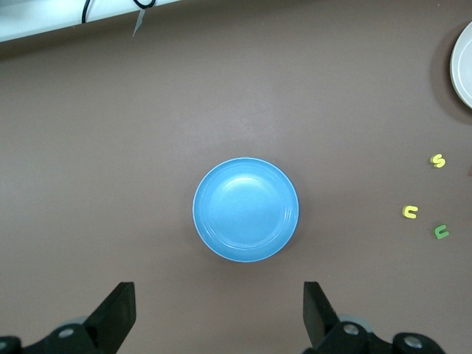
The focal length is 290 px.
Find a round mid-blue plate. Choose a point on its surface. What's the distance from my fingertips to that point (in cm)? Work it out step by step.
Where the fingertips would meet: pixel (220, 288), depth ≈ 16.4 cm
Round mid-blue plate: pixel (245, 200), depth ≈ 55.2 cm
Ahead = object depth - fingertip depth = 55.2 - 16.4 = 38.8 cm
Right of the fingertips ≈ 2.4 cm
Down from the fingertips ≈ -2.2 cm
Total distance = √(ahead² + right² + down²) = √(38.8² + 2.4² + (-2.2)²) = 38.9 cm
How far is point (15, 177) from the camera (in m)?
0.564
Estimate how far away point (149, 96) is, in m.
0.550
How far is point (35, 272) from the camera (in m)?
0.574
